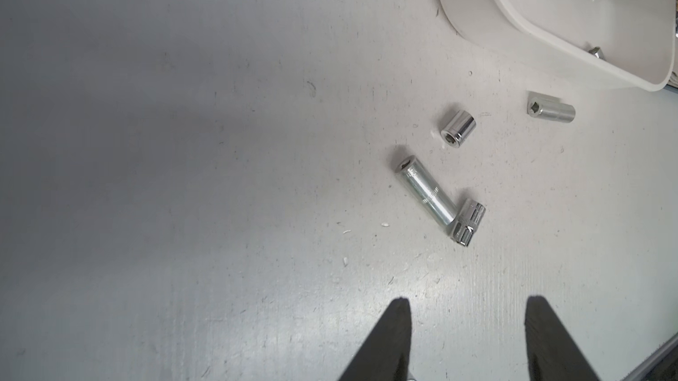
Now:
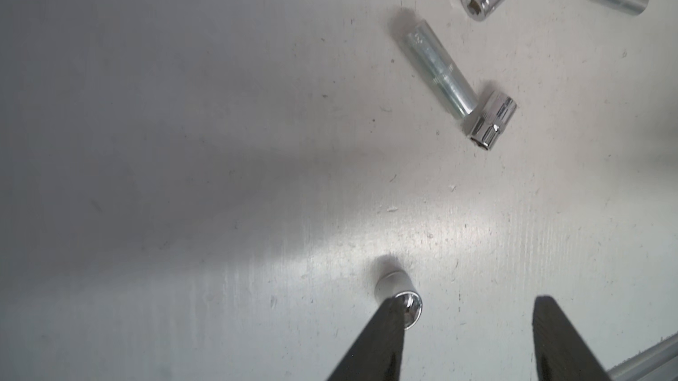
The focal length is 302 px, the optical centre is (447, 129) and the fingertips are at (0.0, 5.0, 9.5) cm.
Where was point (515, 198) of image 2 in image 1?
[487, 279]
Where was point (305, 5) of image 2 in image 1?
[325, 155]
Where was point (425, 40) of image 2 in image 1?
[417, 172]
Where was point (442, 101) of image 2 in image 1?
[429, 213]
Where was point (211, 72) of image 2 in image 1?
[252, 219]
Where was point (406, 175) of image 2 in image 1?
[401, 276]
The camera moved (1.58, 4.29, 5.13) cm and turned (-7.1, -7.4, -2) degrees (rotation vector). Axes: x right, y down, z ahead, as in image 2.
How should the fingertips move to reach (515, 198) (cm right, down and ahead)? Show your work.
Match in image 1: (487, 279)
Lens distortion: small, but non-square pixels can throw off triangulation
Depth by eye ≈ 20.1 cm
Right of the camera ≈ 4.5 cm
Down from the camera ≈ 4.3 cm
From the fingertips = (right, down, depth) − fingertips = (4.5, 4.3, 20.1) − (0.0, 5.0, 9.5) = (4.5, -0.7, 10.6) cm
Between the fingers? no
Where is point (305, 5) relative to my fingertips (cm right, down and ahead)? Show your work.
Match in image 1: (325, 155)
Lens distortion: small
Without the rotation = (325, 155) rotated by (7.1, 7.4, 2) degrees = (368, 114)
Parallax in y = 114 − 5 = 109 px
Pixels from centre = 114 − 129 = -15 px
Depth = (focal length × move down − pixels from centre × move ahead) / parallax = (302 × 4.29 − (-15) × 5.13) / 109 = (1295.58 − (-76.95)) / 109 = 1372.53 / 109 = 12.6 cm
Right of the camera ≈ -6.0 cm
Down from the camera ≈ -4.9 cm
From the fingertips = (right, down, depth) − fingertips = (-6.0, -4.9, 12.6) − (0.0, 5.0, 9.5) = (-6.0, -9.9, 3.1) cm
Between the fingers? no
